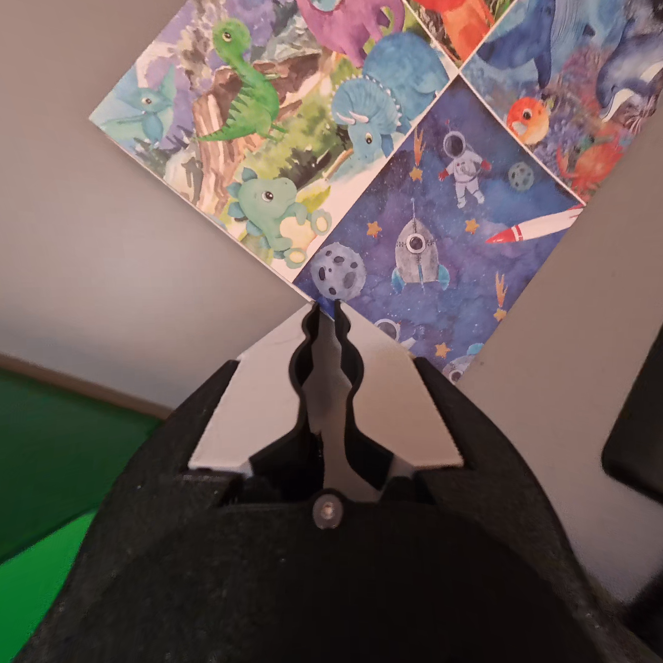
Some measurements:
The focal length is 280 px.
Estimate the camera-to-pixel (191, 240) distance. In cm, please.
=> 14.4 cm
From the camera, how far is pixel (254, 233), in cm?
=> 14.9 cm
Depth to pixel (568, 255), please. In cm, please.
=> 18.0 cm
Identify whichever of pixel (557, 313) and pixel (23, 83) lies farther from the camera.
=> pixel (557, 313)
